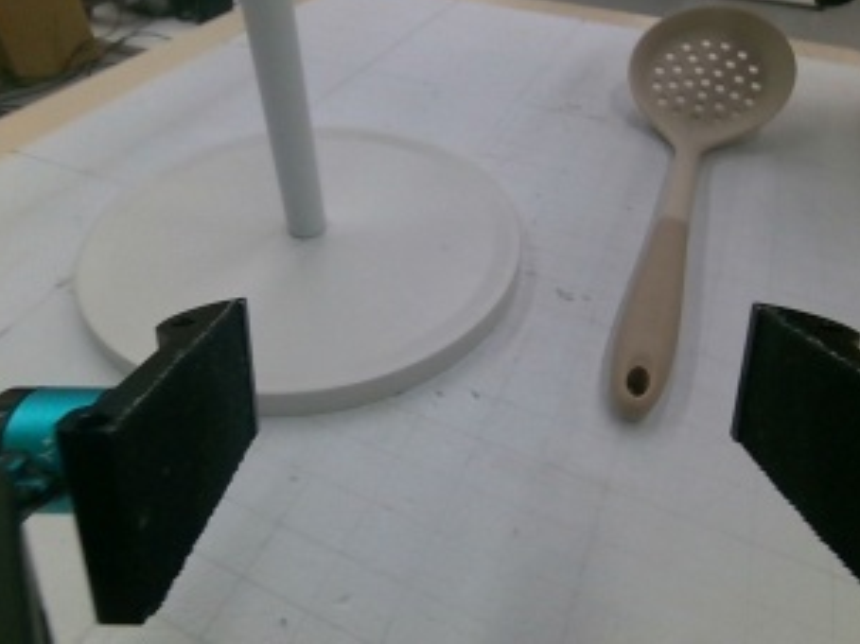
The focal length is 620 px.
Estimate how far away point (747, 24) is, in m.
0.398
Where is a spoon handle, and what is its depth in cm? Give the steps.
Position in the image: (640, 344)
Edges: (632, 279), (682, 289)
Size in the image = √((682 − 632)² + (289 − 279)²) = 51 px
Physical size ≈ 2.2 cm
Distance from the camera = focal length × physical size ÷ size in the image = 620 × 2.2 ÷ 51 = 26.7 cm
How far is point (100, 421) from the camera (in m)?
0.066
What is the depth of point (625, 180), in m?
0.368
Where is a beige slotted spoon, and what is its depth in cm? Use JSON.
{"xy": [710, 60], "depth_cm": 40.8}
